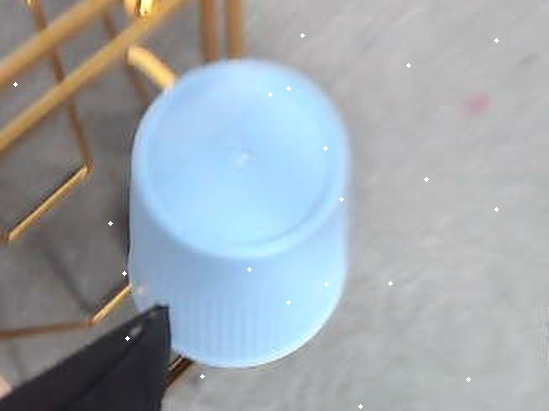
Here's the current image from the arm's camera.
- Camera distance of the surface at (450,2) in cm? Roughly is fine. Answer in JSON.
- {"estimate_cm": 37}
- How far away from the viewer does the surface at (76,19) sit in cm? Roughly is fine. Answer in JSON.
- {"estimate_cm": 19}
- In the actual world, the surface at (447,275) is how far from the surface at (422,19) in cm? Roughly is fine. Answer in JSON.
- {"estimate_cm": 13}
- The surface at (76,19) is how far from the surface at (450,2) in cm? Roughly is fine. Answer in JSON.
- {"estimate_cm": 24}
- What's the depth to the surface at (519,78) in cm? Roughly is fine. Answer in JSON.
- {"estimate_cm": 37}
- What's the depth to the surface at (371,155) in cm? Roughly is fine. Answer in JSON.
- {"estimate_cm": 36}
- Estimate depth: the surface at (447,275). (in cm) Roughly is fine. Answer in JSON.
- {"estimate_cm": 35}
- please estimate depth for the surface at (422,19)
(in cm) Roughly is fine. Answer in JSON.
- {"estimate_cm": 37}
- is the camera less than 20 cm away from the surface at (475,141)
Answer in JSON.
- {"estimate": false}
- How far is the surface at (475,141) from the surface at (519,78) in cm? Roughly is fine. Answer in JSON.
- {"estimate_cm": 4}
